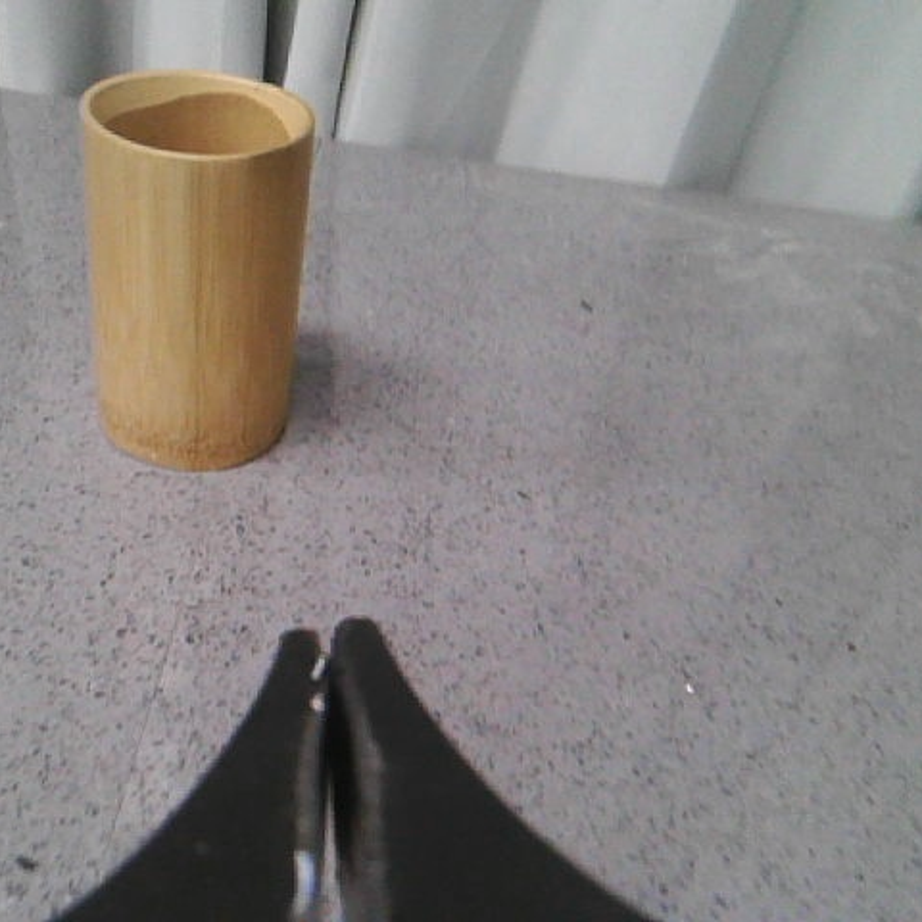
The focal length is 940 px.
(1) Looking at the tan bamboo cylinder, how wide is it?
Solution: About 7.4 cm.
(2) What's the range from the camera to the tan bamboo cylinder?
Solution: About 34.9 cm.
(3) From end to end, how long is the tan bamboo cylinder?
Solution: About 15.2 cm.
